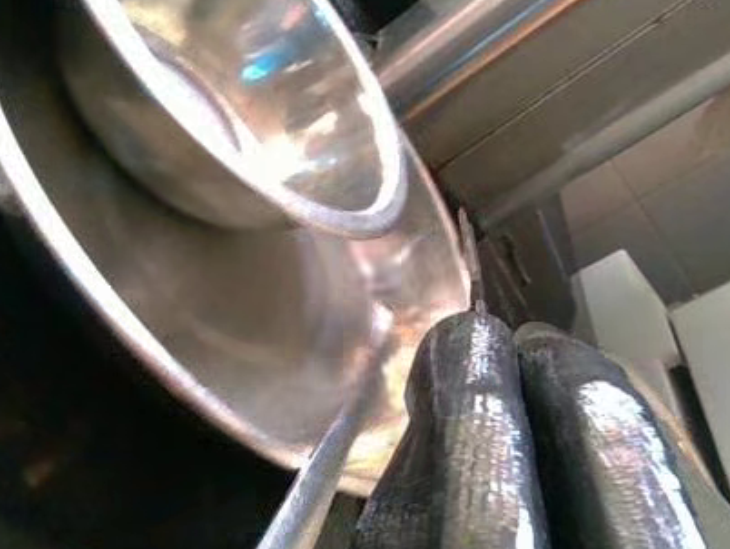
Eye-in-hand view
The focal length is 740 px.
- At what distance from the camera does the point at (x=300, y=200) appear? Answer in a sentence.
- The camera is separated from the point at (x=300, y=200) by 157 mm.
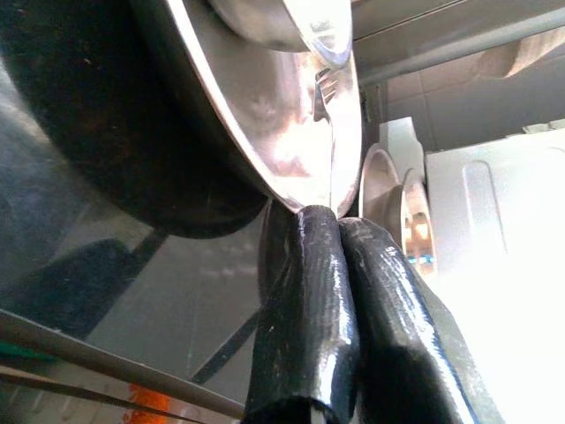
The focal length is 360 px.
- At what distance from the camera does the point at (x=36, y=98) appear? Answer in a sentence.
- The camera is separated from the point at (x=36, y=98) by 89 mm.
